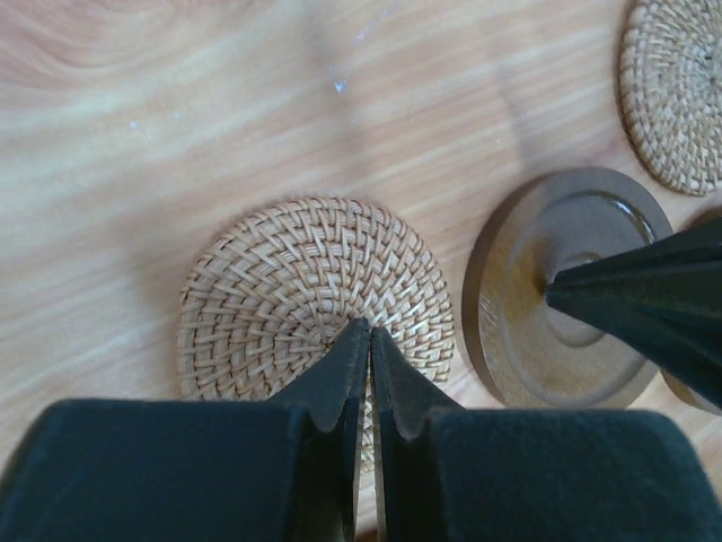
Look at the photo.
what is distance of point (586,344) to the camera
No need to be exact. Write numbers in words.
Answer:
Nineteen centimetres.
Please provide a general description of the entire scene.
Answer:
A light wooden surface with visible grain holds round, tan woven mats, one near the centre and another partly visible at the upper right. A dark brown, disc-shaped object with a raised rim lies between them, and part of another brown object is visible at the right edge. Black gripper parts extend into the view from the bottom and the right.
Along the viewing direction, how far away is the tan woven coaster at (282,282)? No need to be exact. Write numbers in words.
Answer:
Fourteen centimetres.
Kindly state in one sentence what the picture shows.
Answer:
The picture shows black gripper parts above a light wooden surface on which round woven mats and a dark brown disc-shaped object are placed.
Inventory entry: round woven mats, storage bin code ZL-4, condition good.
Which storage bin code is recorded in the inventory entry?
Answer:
The recorded storage bin code is ZL-4.
